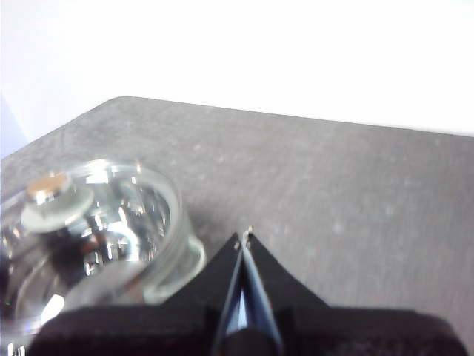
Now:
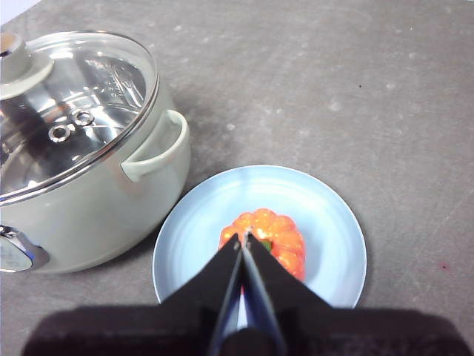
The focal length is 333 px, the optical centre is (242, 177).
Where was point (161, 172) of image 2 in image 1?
hidden
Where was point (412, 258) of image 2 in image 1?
out of view
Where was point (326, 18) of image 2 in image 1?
[327, 144]
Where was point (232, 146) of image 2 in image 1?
hidden
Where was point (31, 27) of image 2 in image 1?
[67, 139]
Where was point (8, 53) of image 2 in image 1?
[60, 193]
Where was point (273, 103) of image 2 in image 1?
[281, 222]
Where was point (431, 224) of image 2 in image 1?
out of view
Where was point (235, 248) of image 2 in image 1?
on the gripper
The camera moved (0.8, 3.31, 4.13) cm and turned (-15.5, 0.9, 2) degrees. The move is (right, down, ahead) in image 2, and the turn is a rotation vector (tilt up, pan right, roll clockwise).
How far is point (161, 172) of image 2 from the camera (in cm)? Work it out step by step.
In image 1: hidden, so can't triangulate
Depth ≈ 31.1 cm
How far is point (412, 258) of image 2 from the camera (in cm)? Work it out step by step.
In image 1: out of view, so can't triangulate
Depth ≈ 31.9 cm
